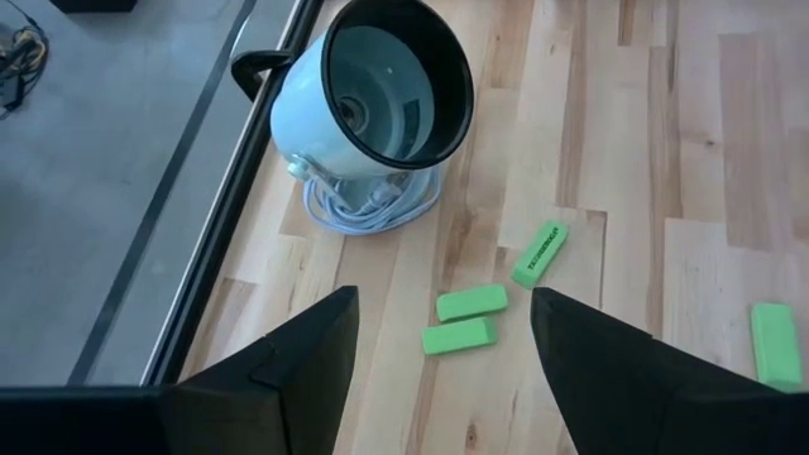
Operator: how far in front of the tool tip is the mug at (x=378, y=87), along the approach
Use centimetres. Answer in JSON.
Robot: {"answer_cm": 27.2}
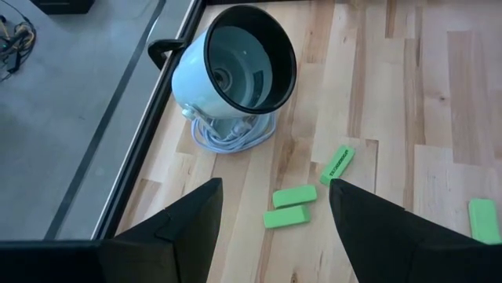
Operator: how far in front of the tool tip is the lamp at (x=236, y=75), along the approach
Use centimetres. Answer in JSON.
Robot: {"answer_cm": 26.8}
